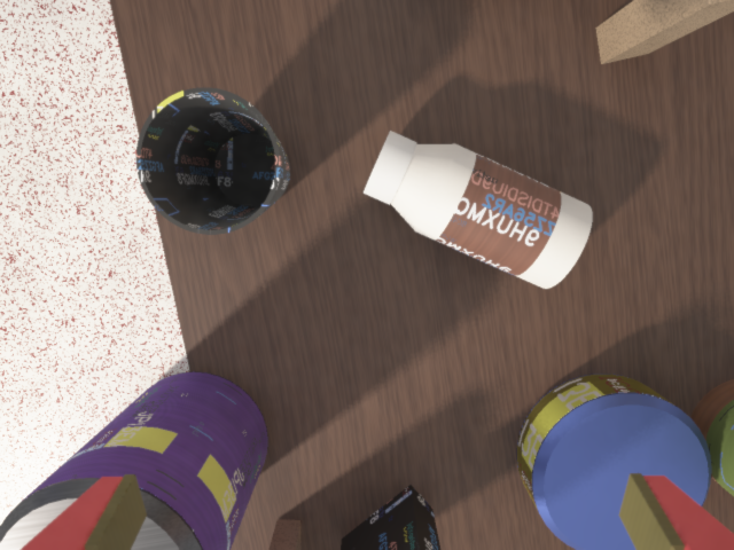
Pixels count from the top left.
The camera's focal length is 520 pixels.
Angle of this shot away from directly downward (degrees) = 9
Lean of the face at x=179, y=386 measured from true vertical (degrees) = 0
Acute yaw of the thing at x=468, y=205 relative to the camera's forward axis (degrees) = 67
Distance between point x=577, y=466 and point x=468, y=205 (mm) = 134
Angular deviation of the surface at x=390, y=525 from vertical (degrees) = 0
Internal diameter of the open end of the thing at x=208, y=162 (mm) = 48
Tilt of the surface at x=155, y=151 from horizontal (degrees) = 85
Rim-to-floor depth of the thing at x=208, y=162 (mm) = 68
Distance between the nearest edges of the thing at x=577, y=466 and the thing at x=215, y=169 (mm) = 164
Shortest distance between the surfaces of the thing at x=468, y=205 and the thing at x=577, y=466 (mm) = 56
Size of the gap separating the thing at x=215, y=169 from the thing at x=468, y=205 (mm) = 34
